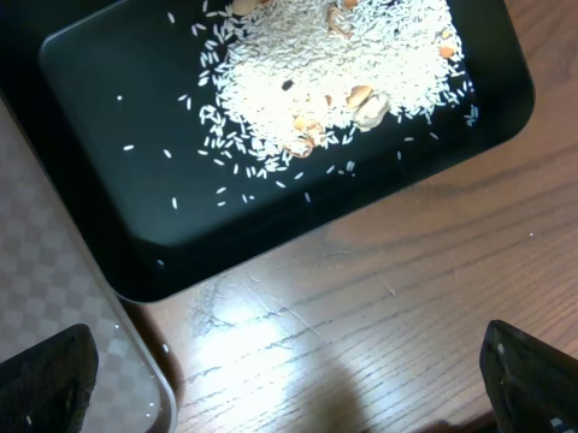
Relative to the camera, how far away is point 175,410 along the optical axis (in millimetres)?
284

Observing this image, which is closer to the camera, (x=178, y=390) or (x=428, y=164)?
(x=428, y=164)

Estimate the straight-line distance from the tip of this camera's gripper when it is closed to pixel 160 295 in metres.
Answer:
0.166

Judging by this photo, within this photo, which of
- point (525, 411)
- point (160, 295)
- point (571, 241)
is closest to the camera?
point (525, 411)

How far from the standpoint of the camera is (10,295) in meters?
0.265

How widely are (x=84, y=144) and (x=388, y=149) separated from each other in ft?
0.659

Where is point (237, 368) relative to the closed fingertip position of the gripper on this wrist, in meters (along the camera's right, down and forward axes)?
(-0.036, 0.078, 0.193)

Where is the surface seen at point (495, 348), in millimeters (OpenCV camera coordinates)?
(48, 31, 91)

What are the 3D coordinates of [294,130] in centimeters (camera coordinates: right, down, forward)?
(0.3, -5.7, 25.7)

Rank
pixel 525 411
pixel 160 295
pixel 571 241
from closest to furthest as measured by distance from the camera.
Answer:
pixel 525 411 < pixel 160 295 < pixel 571 241

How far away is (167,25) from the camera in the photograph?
0.244 metres

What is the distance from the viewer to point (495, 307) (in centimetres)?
29.1

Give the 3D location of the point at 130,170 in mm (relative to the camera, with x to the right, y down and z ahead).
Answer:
(-105, -31, 256)

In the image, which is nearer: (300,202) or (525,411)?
(525,411)

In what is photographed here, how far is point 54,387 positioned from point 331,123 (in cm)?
21.8

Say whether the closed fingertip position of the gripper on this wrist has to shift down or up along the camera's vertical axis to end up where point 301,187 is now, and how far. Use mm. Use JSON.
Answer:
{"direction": "up", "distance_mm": 54}

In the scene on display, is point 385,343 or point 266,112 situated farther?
point 385,343

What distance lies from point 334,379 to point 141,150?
214 millimetres

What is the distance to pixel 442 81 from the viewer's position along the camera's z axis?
25.8 centimetres

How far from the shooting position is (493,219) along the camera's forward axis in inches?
11.02

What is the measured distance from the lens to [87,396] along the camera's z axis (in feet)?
0.302

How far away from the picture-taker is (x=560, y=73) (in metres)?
0.266

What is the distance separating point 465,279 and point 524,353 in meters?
0.222

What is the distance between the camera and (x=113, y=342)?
27.5 centimetres

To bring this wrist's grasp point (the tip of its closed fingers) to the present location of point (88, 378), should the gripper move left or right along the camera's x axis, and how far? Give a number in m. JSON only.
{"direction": "left", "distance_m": 0.046}

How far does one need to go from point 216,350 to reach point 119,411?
85mm
